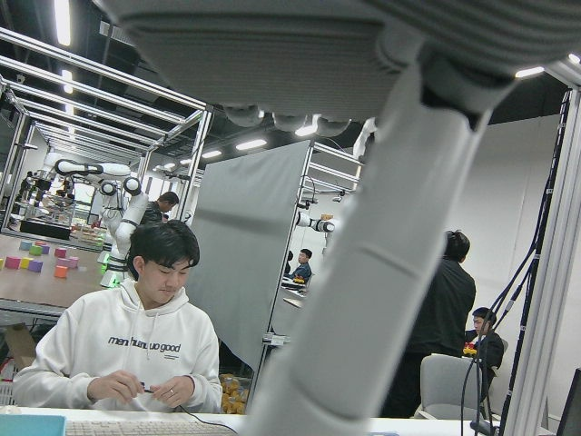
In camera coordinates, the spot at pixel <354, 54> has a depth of 0.10 m.
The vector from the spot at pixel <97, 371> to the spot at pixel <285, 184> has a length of 1.68 m.
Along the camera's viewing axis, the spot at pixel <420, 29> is 0.08 m out.
